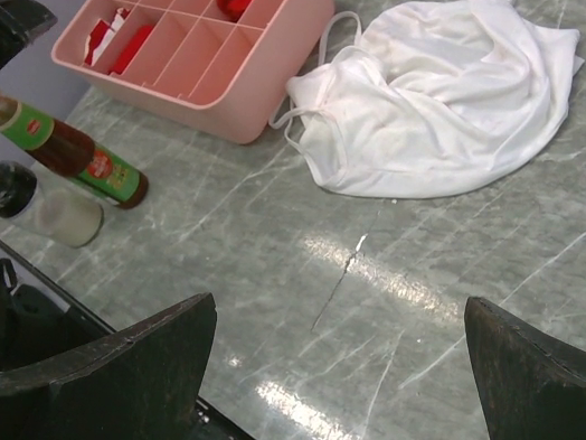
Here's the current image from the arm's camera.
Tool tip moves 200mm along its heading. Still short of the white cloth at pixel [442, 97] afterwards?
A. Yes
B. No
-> A.
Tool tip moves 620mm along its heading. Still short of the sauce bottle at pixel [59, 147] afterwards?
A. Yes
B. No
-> B.
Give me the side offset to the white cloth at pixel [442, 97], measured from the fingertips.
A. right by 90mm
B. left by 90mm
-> A.
